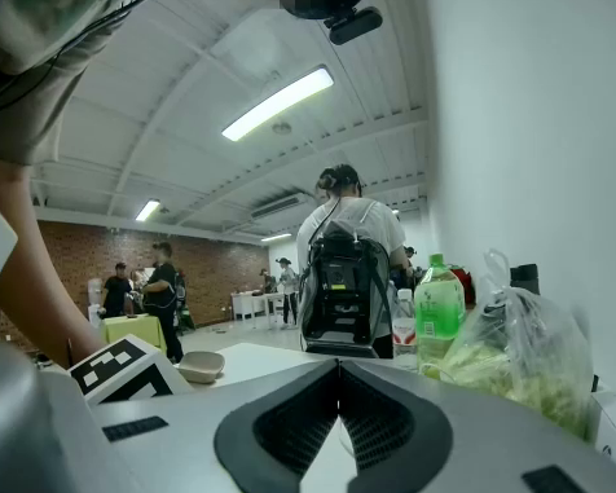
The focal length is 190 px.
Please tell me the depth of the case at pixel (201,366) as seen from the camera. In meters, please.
0.54

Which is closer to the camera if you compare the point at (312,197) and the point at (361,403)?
point at (361,403)

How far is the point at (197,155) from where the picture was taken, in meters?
2.63

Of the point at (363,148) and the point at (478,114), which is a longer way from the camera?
point at (363,148)

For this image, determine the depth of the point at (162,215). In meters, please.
4.20

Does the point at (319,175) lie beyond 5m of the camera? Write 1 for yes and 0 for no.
0

